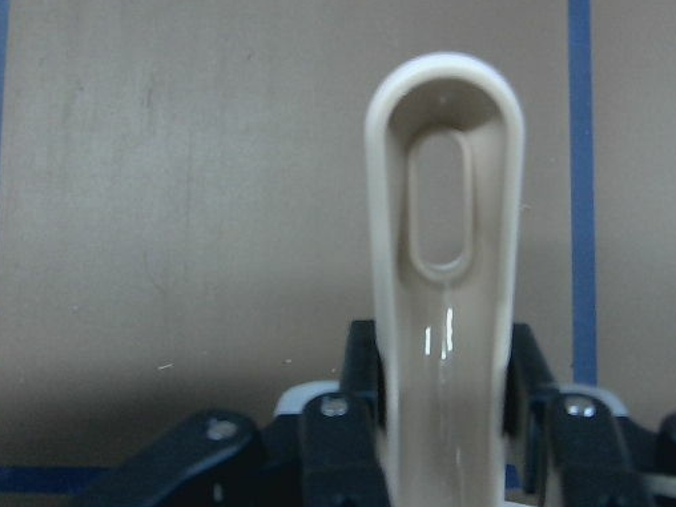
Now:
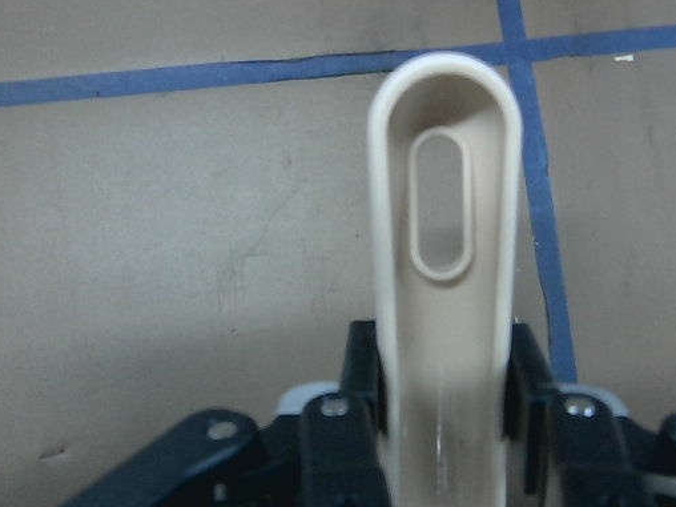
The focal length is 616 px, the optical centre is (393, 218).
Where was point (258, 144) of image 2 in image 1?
out of view
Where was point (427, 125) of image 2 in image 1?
moved
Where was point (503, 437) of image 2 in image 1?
moved
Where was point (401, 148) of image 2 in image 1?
moved
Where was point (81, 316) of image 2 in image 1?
out of view
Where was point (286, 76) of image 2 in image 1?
out of view
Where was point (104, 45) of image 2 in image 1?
out of view
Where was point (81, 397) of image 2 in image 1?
out of view
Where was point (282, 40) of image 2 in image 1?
out of view
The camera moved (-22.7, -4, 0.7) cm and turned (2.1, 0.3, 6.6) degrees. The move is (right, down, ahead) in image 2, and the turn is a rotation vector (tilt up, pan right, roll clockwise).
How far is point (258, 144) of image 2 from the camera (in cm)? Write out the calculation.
Match in image 1: out of view, so can't triangulate
Estimated depth ≈ 25.7 cm
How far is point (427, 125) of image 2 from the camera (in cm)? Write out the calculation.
Match in image 1: it moved, so can't triangulate
Estimated depth ≈ 15.6 cm
